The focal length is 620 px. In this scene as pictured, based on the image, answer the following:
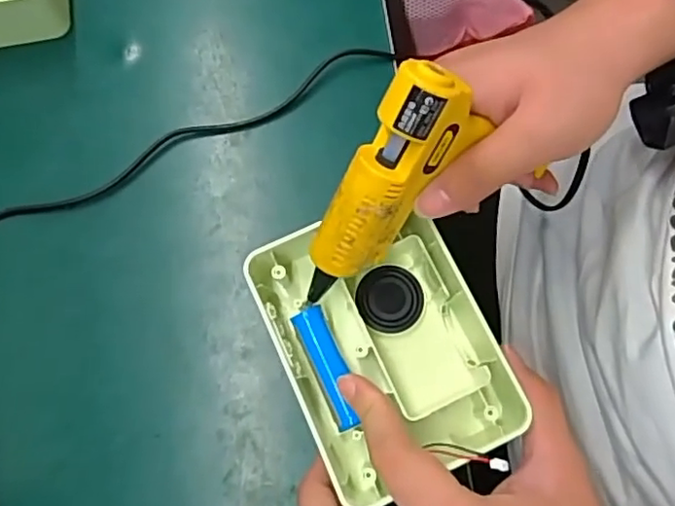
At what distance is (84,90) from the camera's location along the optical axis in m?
0.409

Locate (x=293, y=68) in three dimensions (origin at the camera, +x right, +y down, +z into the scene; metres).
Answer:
(-0.030, -0.125, 0.411)

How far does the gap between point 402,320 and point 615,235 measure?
0.141 metres

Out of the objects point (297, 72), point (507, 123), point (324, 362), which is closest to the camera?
point (507, 123)

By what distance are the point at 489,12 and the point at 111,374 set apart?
0.526m

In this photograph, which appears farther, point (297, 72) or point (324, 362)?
point (297, 72)

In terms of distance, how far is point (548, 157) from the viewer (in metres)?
0.286

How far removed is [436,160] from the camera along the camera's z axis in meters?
0.300

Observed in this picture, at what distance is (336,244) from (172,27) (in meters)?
0.221

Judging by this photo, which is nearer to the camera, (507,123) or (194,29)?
(507,123)

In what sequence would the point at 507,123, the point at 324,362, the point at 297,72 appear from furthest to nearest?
the point at 297,72 > the point at 324,362 > the point at 507,123

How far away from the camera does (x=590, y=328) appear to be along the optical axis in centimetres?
38.7

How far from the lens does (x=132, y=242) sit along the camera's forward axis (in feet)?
1.269

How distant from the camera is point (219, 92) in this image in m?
0.410

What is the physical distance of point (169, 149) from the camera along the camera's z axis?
39.8cm

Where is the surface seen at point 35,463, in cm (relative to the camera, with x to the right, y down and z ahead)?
(-17.0, 11.7, 36.2)

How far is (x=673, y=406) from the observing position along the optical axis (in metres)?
0.346

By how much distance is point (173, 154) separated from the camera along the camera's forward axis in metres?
0.397

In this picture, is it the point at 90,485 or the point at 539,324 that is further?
the point at 539,324

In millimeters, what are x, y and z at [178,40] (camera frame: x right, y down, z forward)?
(-110, -148, 422)

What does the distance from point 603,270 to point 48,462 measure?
1.124 ft

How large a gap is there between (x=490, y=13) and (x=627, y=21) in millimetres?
386

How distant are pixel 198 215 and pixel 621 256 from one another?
10.17 inches
